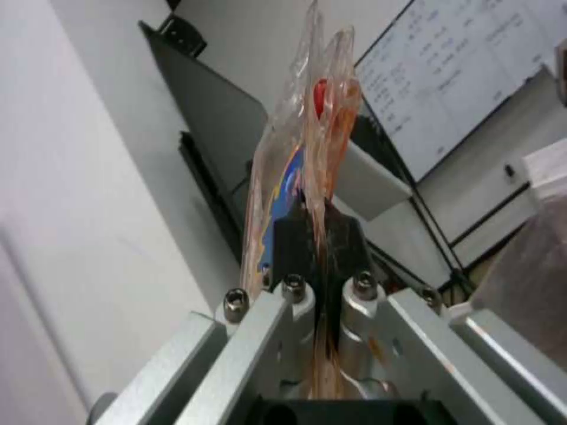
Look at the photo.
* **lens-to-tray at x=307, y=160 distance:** 13.1cm
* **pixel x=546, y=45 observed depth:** 226.2cm
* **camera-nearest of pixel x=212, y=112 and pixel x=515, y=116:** pixel x=212, y=112
